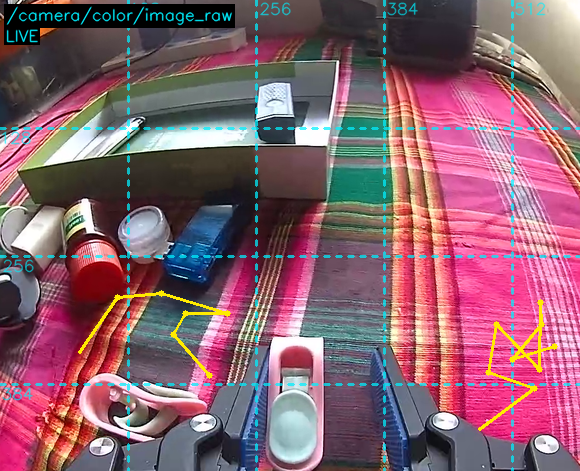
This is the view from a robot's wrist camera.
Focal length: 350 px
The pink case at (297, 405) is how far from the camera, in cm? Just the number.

10.4

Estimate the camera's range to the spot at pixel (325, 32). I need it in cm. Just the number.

51.0

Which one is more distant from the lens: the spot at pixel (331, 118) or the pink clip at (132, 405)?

spot at pixel (331, 118)

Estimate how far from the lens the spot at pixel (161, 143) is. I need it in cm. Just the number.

26.3

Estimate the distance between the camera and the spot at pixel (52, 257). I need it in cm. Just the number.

18.5

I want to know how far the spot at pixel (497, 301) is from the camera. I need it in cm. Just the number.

13.3

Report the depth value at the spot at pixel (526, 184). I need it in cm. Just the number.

19.1

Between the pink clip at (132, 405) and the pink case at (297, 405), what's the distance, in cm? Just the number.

6.1

